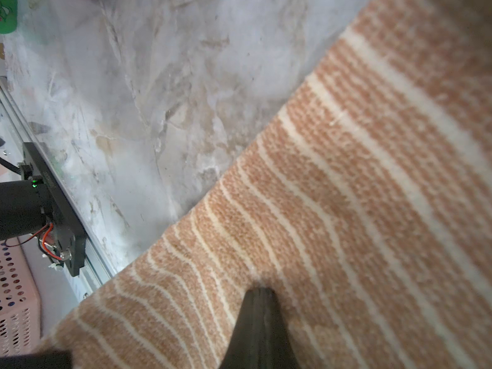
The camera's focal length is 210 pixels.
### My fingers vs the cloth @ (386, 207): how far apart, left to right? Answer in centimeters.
3.8 cm to the right, more or less.

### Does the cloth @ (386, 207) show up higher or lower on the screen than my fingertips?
In the image, the cloth @ (386, 207) appears higher than the fingertips.

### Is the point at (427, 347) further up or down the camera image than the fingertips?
The point at (427, 347) is further down in the camera image.

